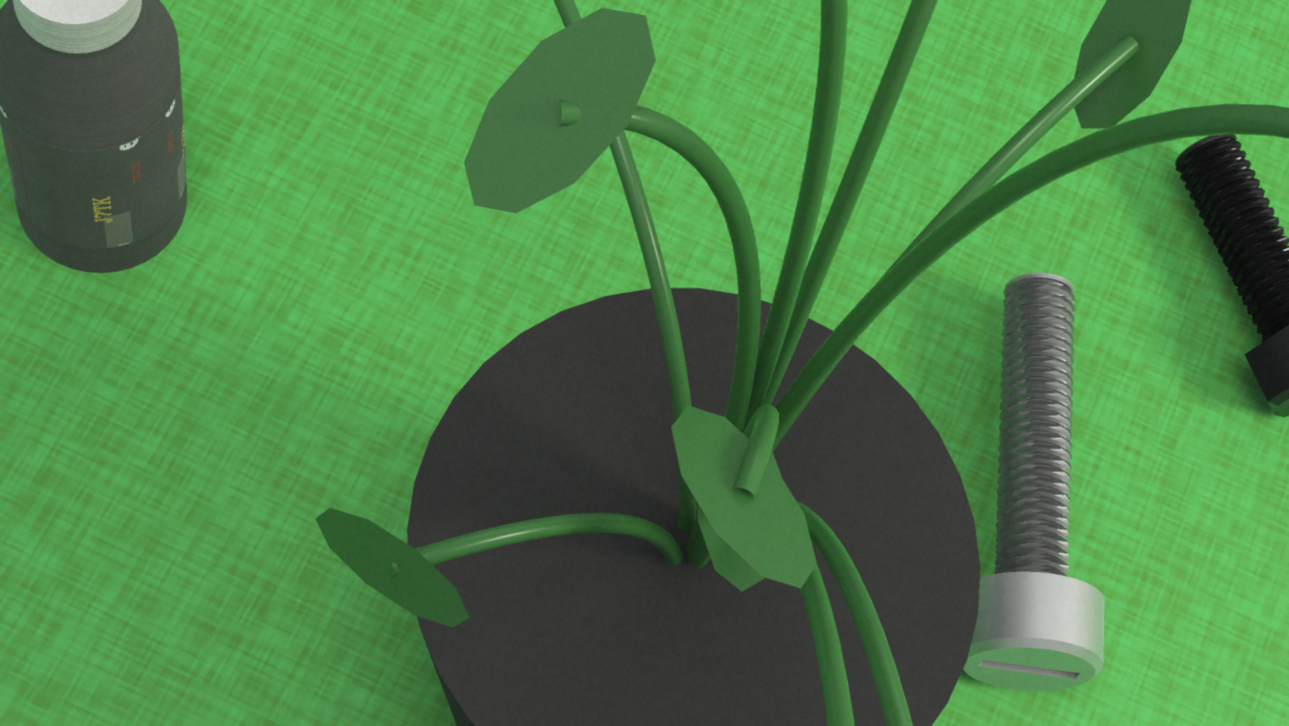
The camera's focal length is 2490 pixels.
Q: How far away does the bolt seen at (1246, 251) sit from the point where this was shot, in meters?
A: It's 0.705 metres away.
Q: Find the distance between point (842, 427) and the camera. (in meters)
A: About 0.561 metres from the camera.
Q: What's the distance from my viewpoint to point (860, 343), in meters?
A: 0.700 metres from the camera.
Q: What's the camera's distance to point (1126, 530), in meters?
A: Approximately 0.688 metres.
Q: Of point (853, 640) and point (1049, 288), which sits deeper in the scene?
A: Farther: point (1049, 288)
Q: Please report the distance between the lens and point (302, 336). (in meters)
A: 0.677 metres.
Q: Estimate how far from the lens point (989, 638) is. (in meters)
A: 0.634 metres.
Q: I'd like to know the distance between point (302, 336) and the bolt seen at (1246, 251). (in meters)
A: roughly 0.266 metres
